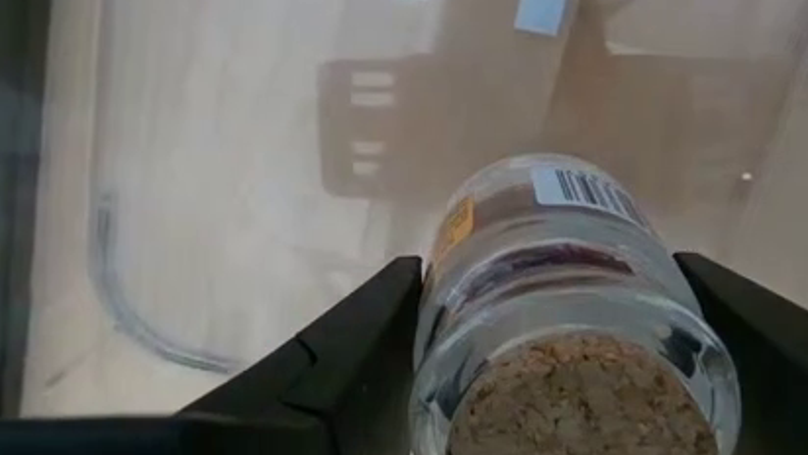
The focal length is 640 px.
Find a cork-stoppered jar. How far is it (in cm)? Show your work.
Location: (567, 267)
Edge pixels: (416, 332), (714, 332)
Apparent span = 714 - 416 = 298 px
Real span ~ 3.5 cm
Depth = focal length * real span / apparent span = 640 * 3.5 / 298 = 7.5 cm
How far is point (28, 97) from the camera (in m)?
0.139
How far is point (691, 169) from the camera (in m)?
0.137
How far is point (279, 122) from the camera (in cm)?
13.9
